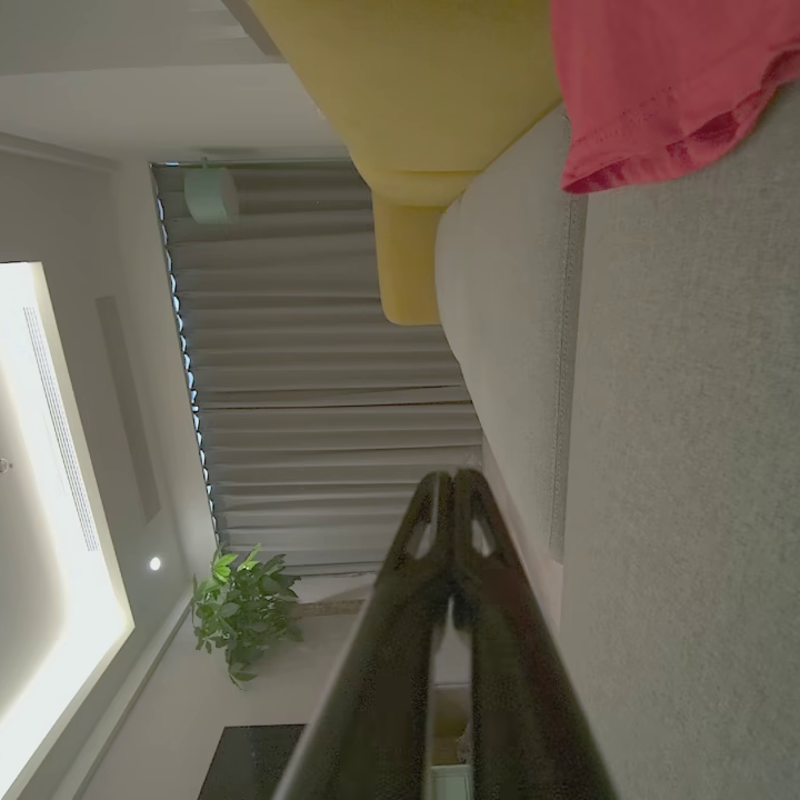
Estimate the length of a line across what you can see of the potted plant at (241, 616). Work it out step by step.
Real size ~ 57.3 cm
Edges: (196, 620), (290, 613)
Size in pixels = sqrt((290 - 196)**2 + (620 - 613)**2) = 94 px
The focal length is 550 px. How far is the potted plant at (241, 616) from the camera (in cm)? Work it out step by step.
Depth = focal length * real size / size in pixels = 550 * 57.3 / 94 = 335.3 cm
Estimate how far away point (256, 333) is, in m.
3.682
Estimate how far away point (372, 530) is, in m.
4.267
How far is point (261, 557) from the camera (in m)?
3.850
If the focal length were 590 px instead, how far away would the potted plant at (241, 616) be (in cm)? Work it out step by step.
Depth = focal length * real size / size in pixels = 590 * 57.3 / 94 = 359.6 cm
